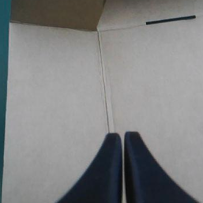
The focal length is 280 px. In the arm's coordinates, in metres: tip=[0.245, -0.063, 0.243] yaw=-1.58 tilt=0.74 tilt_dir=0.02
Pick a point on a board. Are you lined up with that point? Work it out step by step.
Board: at (186, 98)
Going straight down, the gripper lands at: (129, 176)
Error right in the picture ≈ 0.065 m
Error up in the picture ≈ 0.080 m
Picture right, in the arm's axes = (cos(yaw), sin(yaw)) = (cos(-1.58), sin(-1.58)) = (-0.009, -1.000)
Picture up, in the arm's axes = (-sin(yaw), cos(yaw)) = (1.000, -0.009)
Move = error right * picture right + error up * picture up = 0.065 * (-0.009, -1.000) + 0.080 * (1.000, -0.009) = (0.079, -0.066) m
Goal = tip + move = (0.245, -0.063) + (0.079, -0.066) = (0.324, -0.129) m
Distance to move = sqrt(0.079^2 + (-0.066)^2) = 0.103 m
Lined up (within 0.02 m)? 0.103 >= 0.02, so no
